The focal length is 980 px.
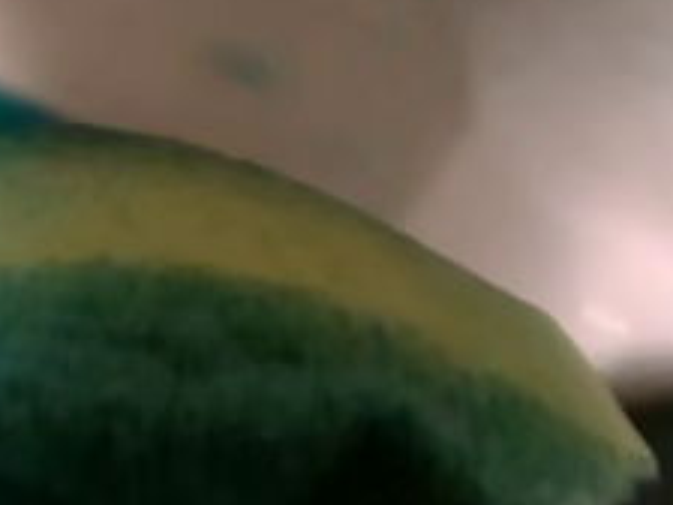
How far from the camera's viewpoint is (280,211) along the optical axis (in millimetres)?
91

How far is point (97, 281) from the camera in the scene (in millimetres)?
76

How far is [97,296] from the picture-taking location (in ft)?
0.249

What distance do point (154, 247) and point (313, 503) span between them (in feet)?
0.081

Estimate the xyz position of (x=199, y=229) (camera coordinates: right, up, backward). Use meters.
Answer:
(-0.012, 0.002, -0.082)

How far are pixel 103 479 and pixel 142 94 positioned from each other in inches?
1.27

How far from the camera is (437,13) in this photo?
0.327ft

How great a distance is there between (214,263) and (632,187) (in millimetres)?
63

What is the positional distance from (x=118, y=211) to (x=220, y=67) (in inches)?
0.65

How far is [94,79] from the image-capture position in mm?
79

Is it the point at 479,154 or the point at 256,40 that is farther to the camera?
the point at 479,154

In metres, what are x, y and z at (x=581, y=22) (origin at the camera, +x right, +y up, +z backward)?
(0.026, 0.025, -0.114)

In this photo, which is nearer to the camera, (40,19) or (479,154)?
(40,19)

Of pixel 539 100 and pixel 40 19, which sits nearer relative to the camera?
pixel 40 19

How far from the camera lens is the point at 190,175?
0.283ft

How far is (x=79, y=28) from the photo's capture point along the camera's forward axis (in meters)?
0.077

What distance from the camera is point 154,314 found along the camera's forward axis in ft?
0.254

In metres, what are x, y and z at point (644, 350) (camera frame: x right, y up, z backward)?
(0.038, -0.013, -0.132)

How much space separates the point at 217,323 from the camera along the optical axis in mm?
79

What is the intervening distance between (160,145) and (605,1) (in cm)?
5.6
